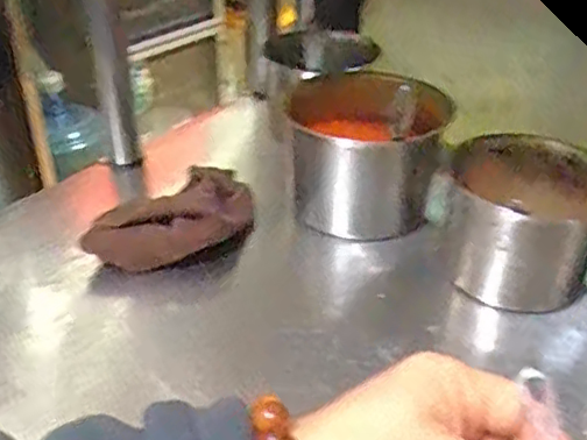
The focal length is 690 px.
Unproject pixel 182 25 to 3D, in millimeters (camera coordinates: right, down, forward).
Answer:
(-336, -589, 2100)

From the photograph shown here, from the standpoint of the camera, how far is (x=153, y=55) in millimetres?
2079

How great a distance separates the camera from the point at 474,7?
77.2 centimetres

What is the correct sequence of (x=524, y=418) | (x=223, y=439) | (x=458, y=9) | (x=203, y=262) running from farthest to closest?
(x=458, y=9) → (x=203, y=262) → (x=524, y=418) → (x=223, y=439)

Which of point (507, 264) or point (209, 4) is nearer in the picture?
point (507, 264)

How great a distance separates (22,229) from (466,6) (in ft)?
1.783

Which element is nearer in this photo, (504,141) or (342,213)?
(504,141)

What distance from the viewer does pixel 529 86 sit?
0.801 meters

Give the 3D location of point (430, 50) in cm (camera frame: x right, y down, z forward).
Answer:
(15.5, -19.1, 78.1)

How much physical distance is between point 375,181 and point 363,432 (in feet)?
1.183

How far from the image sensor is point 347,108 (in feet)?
2.403

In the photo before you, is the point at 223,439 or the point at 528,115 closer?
the point at 223,439

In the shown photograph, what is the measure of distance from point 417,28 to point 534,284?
0.349 metres

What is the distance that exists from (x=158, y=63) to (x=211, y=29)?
0.205 m

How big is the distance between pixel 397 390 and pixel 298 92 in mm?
474

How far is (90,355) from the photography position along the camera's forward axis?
577 millimetres

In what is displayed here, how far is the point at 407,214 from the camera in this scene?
647 mm

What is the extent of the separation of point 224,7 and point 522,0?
1.496 metres

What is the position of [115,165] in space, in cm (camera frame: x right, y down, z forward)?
(-19.9, -6.1, 77.9)

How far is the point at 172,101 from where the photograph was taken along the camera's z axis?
7.485ft

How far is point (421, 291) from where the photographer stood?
66.3 cm

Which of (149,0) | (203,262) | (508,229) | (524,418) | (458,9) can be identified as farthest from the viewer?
(149,0)

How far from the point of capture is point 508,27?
0.780m
